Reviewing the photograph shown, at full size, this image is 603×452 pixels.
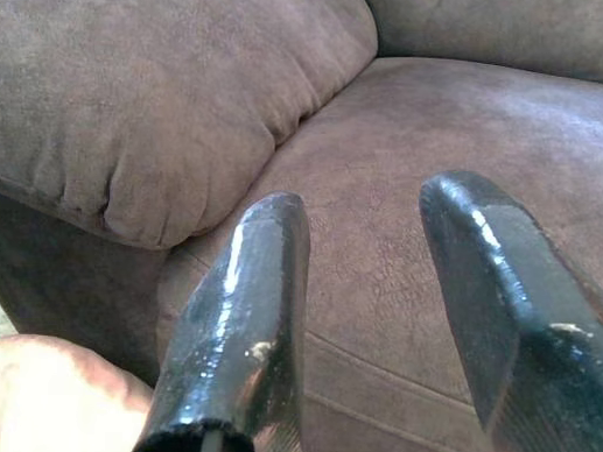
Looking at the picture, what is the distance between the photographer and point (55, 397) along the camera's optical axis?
0.346 m

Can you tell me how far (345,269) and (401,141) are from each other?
14.0 cm

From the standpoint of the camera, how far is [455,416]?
282 mm

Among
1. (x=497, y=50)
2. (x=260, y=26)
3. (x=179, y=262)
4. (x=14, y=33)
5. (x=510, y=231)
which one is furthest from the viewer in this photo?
(x=497, y=50)

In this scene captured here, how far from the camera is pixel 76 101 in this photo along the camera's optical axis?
0.834ft

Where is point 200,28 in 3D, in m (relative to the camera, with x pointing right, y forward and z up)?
(-0.071, 0.328, 0.139)

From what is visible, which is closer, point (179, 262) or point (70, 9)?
point (70, 9)

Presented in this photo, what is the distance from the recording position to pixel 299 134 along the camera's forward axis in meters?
0.412

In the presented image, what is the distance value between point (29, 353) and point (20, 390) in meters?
0.027

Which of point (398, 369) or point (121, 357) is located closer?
point (398, 369)

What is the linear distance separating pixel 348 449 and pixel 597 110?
39.9 cm

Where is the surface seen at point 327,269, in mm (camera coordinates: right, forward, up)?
(17, 306, -28)

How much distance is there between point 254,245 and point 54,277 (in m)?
0.382

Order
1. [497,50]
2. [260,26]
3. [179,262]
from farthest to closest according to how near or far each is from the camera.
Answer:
[497,50], [260,26], [179,262]

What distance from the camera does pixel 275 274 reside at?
0.064 meters

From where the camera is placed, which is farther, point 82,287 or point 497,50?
point 497,50

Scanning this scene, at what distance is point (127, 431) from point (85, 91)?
23.8cm

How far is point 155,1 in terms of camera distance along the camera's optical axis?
1.041 feet

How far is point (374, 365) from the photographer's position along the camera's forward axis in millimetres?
290

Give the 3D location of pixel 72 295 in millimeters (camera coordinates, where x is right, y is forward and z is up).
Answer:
(-193, 401, -59)

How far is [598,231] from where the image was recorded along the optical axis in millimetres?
306

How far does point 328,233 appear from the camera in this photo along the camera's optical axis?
0.320 metres

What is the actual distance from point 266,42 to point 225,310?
0.362 m
